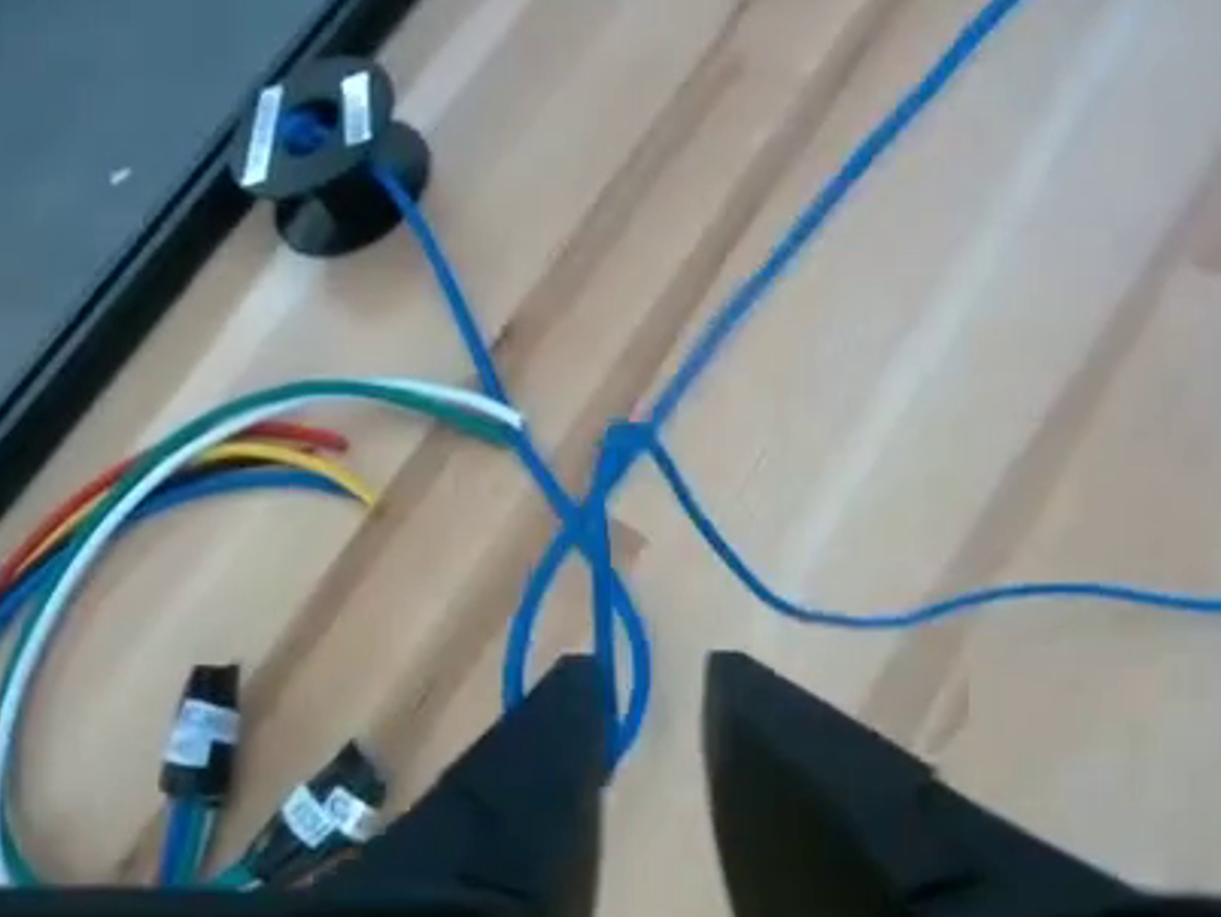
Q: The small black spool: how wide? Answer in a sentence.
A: I'd say 57 mm.
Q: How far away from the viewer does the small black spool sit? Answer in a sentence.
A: It's about 357 mm away.
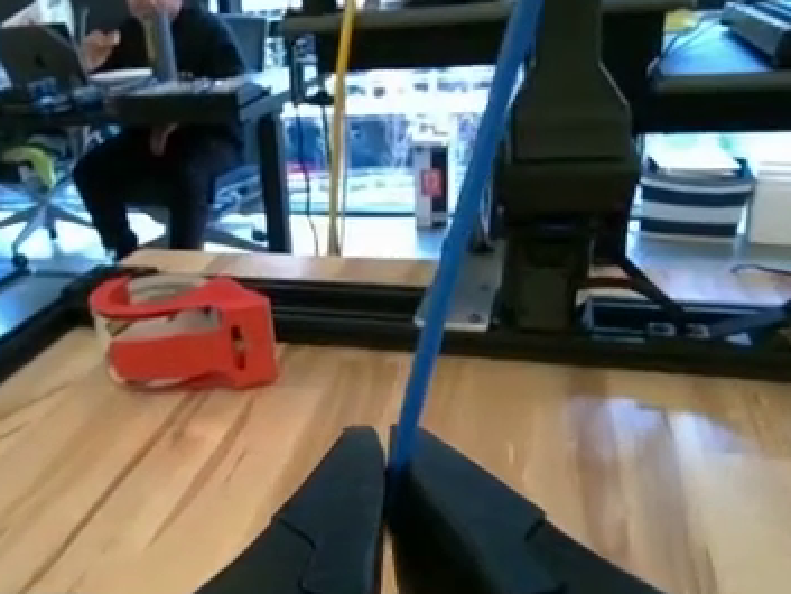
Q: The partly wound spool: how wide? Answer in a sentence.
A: I'd say 118 mm.
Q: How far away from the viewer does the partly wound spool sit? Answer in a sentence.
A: It's about 469 mm away.
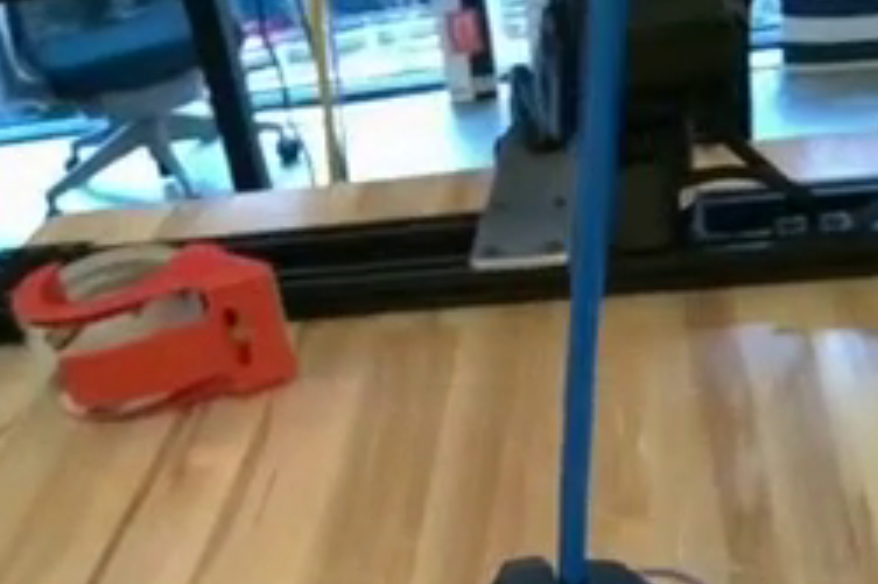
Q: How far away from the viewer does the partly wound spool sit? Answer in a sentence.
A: It's about 520 mm away.
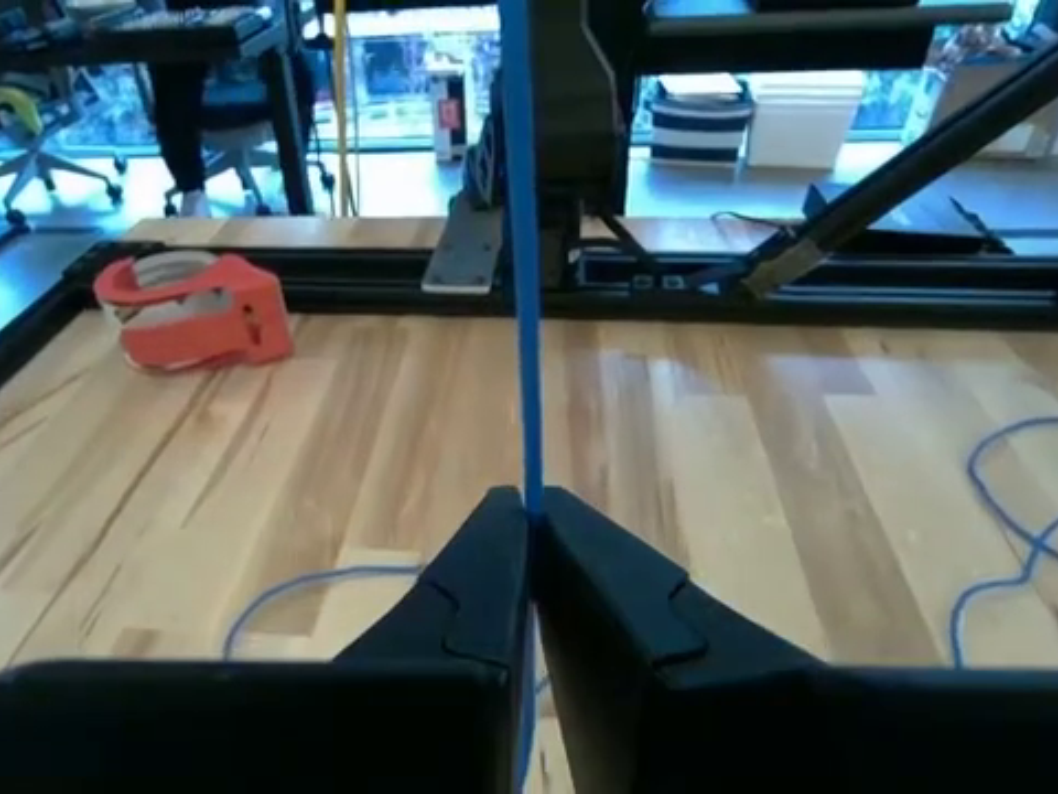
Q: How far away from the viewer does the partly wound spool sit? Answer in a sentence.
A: It's about 462 mm away.
